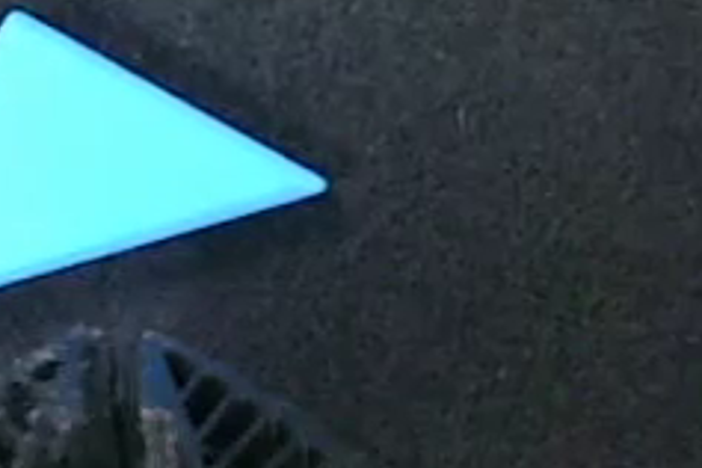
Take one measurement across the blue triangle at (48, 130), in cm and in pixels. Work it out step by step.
Physical size ≈ 2.4 cm
Edge pixels: (14, 12), (86, 259)
Size in pixels = sqrt((86 - 14)^2 + (259 - 12)^2) = 257 px
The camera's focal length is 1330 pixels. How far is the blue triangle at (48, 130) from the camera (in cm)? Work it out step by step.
Depth = focal length * physical size / size in pixels = 1330 * 2.4 / 257 = 12.4 cm
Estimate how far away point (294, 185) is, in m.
0.127
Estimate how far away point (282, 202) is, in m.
0.127
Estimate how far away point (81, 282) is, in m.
0.134
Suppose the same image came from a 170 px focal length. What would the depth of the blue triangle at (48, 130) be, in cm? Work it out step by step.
Depth = focal length * physical size / size in pixels = 170 * 2.4 / 257 = 1.6 cm
